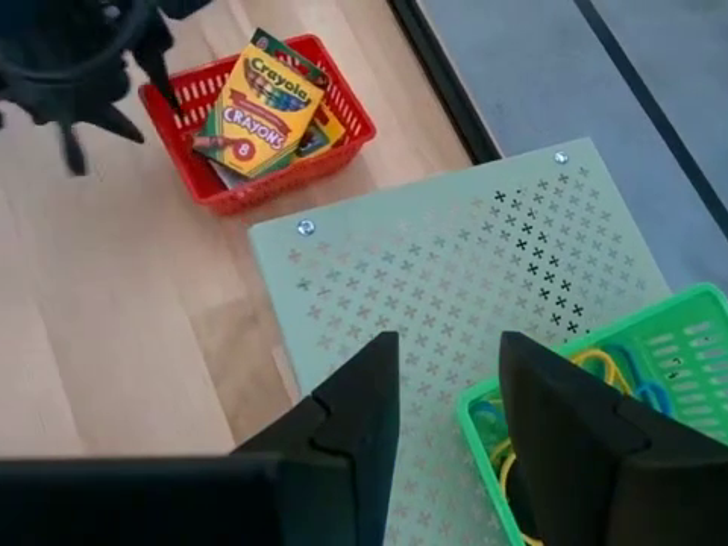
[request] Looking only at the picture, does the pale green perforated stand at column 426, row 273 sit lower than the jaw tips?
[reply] No.
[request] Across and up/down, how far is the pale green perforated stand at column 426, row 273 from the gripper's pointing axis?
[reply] 0.1 inches left, then 1.5 inches down.
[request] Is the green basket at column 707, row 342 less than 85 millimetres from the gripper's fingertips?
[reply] no
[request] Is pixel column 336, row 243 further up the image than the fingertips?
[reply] Yes.
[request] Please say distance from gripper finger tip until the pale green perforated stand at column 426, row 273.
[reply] Roughly 6.2 inches.
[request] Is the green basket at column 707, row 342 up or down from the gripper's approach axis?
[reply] Down.
